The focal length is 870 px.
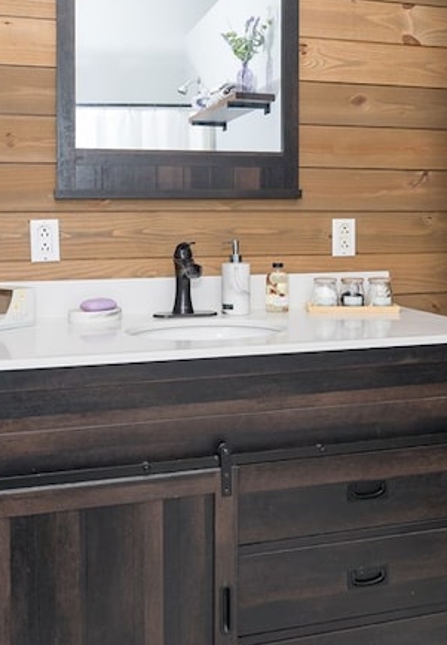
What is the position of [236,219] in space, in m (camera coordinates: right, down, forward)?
(0.04, -0.30, 2.49)

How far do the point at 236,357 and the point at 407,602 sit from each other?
27.7 inches

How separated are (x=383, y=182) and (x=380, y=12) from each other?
51cm

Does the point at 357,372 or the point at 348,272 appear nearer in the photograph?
the point at 357,372

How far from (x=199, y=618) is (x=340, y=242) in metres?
1.18

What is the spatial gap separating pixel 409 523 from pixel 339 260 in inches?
35.0

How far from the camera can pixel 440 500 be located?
1.99 meters

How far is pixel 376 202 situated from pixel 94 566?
138cm

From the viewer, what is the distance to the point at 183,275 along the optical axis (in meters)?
2.36

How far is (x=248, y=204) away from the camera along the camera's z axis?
2.49 metres

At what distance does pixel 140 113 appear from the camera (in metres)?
2.36

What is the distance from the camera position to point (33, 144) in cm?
234

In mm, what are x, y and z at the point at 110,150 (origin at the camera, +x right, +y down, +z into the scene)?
(-298, -460, 2355)

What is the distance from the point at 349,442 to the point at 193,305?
2.31 feet

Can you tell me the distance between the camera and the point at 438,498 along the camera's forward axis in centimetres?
199

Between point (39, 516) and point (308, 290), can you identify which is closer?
point (39, 516)

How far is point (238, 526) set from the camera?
186cm

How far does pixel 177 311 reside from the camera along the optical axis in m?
2.36

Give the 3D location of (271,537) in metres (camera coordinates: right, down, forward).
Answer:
(0.10, 0.46, 1.88)

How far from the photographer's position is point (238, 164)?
96.5 inches

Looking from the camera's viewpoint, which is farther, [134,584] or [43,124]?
[43,124]
